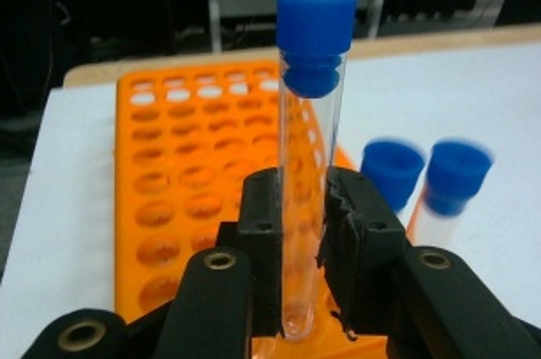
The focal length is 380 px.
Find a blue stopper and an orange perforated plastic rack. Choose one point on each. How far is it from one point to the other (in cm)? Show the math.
Blue stopper: pixel (460, 162), depth ≈ 10.8 cm
Orange perforated plastic rack: pixel (196, 134), depth ≈ 22.9 cm
Difference in the image plane ≈ 10.1 cm
Depth difference = 22.9 - 10.8 = 12.1 cm
Straight-line distance = sqrt(difference in the image plane^2 + depth difference^2) = sqrt(10.1^2 + 12.1^2) = 15.8 cm
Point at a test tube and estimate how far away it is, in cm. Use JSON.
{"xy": [316, 9], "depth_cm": 6.1}
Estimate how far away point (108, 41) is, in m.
1.834
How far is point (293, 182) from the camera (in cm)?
8.1
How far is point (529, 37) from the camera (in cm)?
55.5
